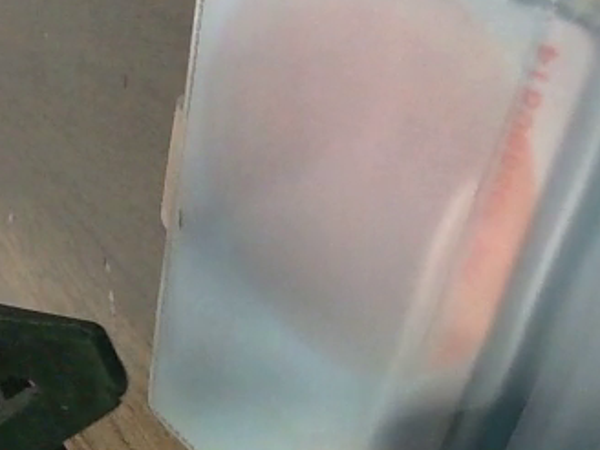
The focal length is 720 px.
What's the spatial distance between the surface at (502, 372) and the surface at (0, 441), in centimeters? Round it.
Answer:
10
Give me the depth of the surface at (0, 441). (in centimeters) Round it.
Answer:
13
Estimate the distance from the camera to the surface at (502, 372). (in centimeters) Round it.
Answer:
8
